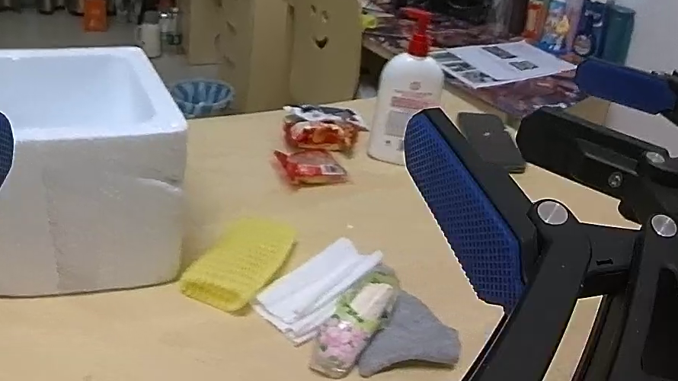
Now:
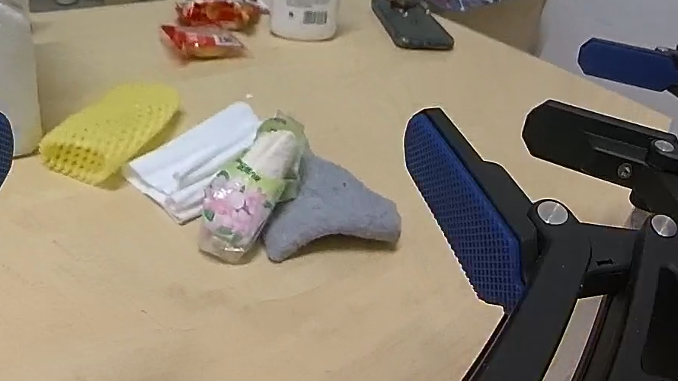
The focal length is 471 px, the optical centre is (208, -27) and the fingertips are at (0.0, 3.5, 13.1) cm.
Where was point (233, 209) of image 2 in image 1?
[341, 343]
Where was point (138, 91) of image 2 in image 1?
[261, 230]
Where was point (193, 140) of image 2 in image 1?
[307, 275]
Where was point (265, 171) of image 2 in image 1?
[367, 316]
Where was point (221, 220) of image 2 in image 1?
[331, 351]
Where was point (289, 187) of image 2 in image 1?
[382, 323]
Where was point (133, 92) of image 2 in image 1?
[257, 230]
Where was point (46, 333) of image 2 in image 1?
out of view
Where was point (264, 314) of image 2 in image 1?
out of view
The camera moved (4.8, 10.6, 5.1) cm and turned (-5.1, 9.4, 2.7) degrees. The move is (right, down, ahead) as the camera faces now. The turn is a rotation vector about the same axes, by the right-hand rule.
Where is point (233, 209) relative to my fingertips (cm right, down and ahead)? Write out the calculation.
Same point in image 1: (341, 343)
Lens distortion: too large to triangulate
Depth by eye ≈ 22.3 cm
Right of the camera ≈ 1.3 cm
Down from the camera ≈ 12.3 cm
From the fingertips = (right, down, depth) - fingertips = (1.3, 12.3, 22.3) - (0.0, 3.5, 13.1) = (1.3, 8.8, 9.2) cm
Is that point where the fingertips would close? no
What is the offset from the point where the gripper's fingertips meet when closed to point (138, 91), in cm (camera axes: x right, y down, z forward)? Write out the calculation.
Same point in image 1: (261, 230)
Lens distortion: too large to triangulate
Depth by eye ≈ 35.7 cm
Right of the camera ≈ -5.5 cm
Down from the camera ≈ 9.2 cm
From the fingertips = (right, down, depth) - fingertips = (-5.5, 9.2, 35.7) - (0.0, 3.5, 13.1) = (-5.5, 5.7, 22.6) cm
Is that point where the fingertips would close? no
